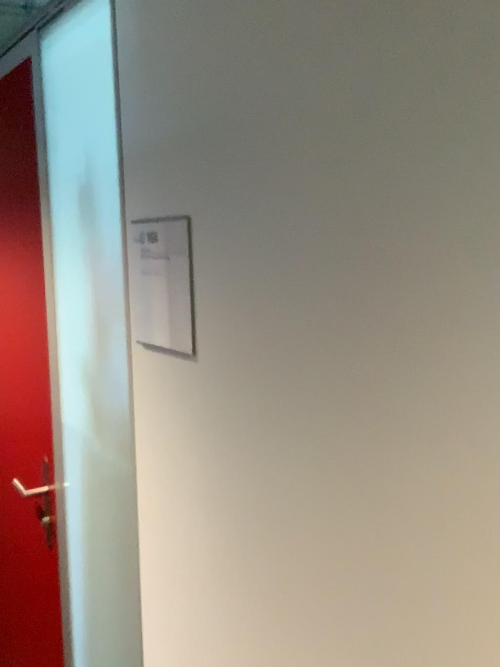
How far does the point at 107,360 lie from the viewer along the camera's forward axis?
61.8 inches

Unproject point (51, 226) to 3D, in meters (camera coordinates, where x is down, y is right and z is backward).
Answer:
(-0.24, -0.44, -1.79)

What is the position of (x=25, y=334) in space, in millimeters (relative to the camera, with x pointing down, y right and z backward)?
(2, -595, -2124)

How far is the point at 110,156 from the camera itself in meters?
1.44

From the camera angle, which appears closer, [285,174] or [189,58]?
[285,174]

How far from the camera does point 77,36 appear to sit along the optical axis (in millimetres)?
1545

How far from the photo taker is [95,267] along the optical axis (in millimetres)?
1558

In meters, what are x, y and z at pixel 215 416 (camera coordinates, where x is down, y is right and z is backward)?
(0.12, -0.05, -1.17)

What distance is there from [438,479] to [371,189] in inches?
11.6

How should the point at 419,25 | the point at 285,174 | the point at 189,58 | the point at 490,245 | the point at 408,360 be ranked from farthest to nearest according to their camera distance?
the point at 189,58, the point at 285,174, the point at 408,360, the point at 419,25, the point at 490,245

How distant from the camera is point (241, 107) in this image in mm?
1026

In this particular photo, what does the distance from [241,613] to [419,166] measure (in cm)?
71

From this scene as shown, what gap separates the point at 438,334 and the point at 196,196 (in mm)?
523

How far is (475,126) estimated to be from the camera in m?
0.68

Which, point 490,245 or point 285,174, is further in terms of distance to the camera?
point 285,174

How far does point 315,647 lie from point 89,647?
1034mm

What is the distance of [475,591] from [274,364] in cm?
38

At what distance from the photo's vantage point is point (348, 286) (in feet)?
2.84

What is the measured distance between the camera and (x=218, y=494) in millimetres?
1183

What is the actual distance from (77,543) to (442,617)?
1191mm

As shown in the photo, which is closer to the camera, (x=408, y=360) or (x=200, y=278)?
(x=408, y=360)

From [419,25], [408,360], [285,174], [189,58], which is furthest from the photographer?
[189,58]

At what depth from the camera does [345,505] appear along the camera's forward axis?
2.98 ft
